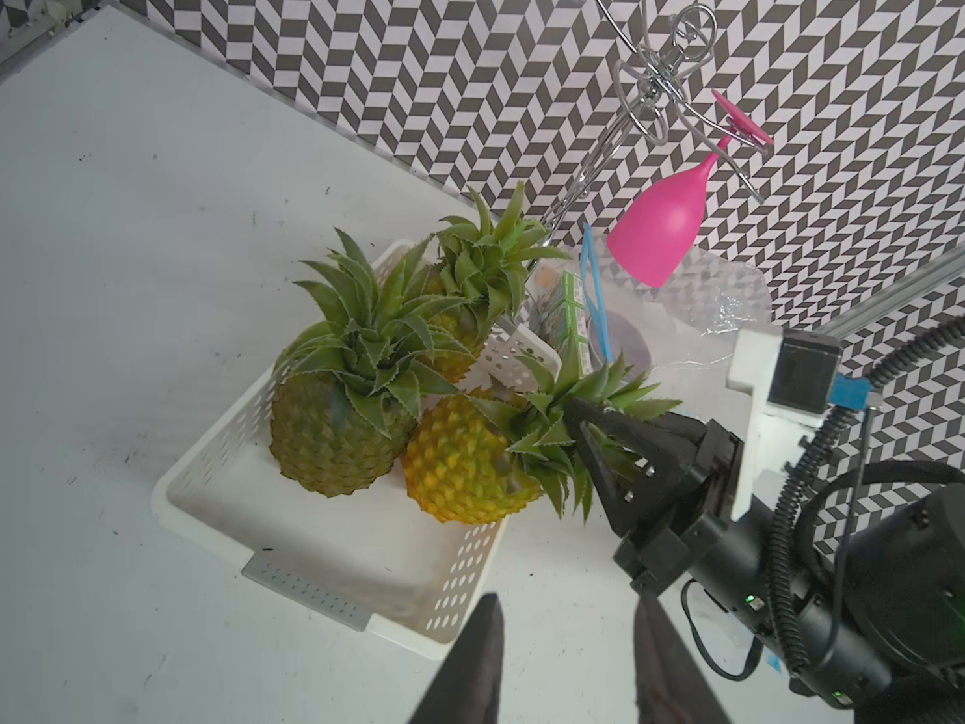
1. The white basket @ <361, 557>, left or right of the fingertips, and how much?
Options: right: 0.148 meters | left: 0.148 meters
left: 0.148 meters
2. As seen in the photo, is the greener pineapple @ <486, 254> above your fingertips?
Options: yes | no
yes
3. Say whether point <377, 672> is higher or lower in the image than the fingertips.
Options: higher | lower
lower
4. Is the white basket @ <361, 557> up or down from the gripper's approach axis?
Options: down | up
down
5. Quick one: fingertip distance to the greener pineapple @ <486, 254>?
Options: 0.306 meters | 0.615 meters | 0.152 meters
0.306 meters
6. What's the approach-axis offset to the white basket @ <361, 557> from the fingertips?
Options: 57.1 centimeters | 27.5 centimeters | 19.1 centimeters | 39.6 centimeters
19.1 centimeters
